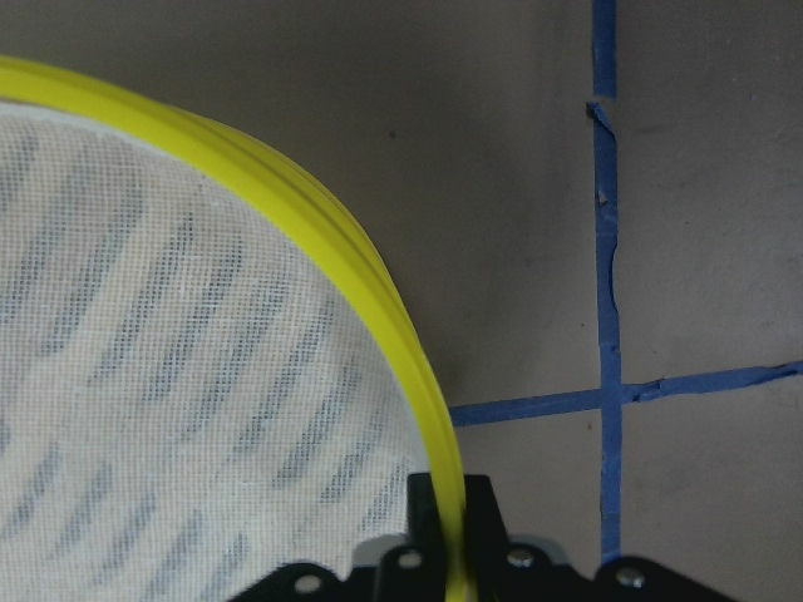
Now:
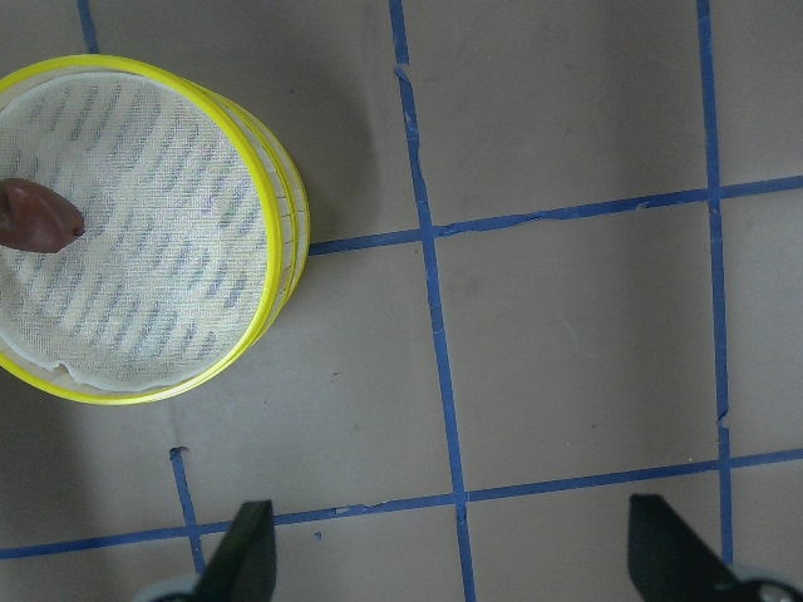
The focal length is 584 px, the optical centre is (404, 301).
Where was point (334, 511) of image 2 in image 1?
out of view
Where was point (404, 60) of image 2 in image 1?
[608, 92]
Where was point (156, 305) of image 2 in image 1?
out of view
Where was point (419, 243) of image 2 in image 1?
[596, 414]
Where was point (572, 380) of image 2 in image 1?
out of view
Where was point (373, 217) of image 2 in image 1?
[522, 369]
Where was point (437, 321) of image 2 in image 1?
[610, 537]
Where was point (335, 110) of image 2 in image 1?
[474, 177]
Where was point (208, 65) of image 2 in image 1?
[231, 74]
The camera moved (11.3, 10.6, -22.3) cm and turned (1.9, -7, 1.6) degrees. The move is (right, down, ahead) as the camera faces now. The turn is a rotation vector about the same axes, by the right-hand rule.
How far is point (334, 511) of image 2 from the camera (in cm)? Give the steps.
Same point in image 1: out of view, so can't triangulate
Estimated depth ≈ 52.6 cm
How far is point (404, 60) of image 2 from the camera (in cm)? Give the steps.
Same point in image 1: (608, 92)
Lens distortion: small
With the camera's turn undone = (608, 92) rotated by (-1.9, 7, -1.6) degrees = (683, 97)
Disparity in x = 683 - 404 = 279 px
Pixels from centre = 683 - 404 = 279 px
Depth = (focal length * move right - pixels from centre * move ahead) / disparity = (584 * 11.3 - 279 * (-22.3)) / 279 = (6599.2 - (-6221.7)) / 279 = 12820.9 / 279 = 46.0 cm
